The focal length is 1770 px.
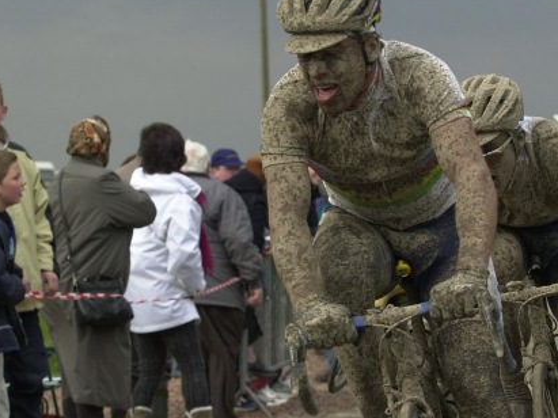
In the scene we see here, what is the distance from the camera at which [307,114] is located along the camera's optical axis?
5.87 m

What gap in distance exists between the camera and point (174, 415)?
14170mm

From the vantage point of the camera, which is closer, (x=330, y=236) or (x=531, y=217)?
(x=330, y=236)

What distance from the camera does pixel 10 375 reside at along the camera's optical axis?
32.8ft

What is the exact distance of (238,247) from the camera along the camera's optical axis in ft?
41.6

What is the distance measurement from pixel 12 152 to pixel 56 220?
114 cm

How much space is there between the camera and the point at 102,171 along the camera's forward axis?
10.6m

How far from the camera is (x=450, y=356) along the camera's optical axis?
5.99m

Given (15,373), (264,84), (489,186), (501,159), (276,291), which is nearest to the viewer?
(489,186)

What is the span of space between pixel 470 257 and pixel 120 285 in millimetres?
5208

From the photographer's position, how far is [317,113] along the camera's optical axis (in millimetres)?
5909

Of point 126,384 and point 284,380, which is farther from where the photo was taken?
point 284,380

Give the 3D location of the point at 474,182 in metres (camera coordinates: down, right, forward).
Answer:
(-0.08, 0.62, 5.60)

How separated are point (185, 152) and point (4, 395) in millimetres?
3286

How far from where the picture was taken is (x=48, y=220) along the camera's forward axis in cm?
1072

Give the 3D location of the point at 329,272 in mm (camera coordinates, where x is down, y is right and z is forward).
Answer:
(216, 171, 6027)

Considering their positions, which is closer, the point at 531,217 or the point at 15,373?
the point at 531,217

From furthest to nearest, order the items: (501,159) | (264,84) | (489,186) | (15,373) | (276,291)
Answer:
(264,84), (276,291), (15,373), (501,159), (489,186)

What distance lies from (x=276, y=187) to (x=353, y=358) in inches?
28.1

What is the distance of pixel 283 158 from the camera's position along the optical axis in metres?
5.77

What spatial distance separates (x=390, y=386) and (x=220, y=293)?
684 cm

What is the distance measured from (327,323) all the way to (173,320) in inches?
238

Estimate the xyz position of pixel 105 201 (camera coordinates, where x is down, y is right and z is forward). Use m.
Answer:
(-0.04, -1.03, 10.53)
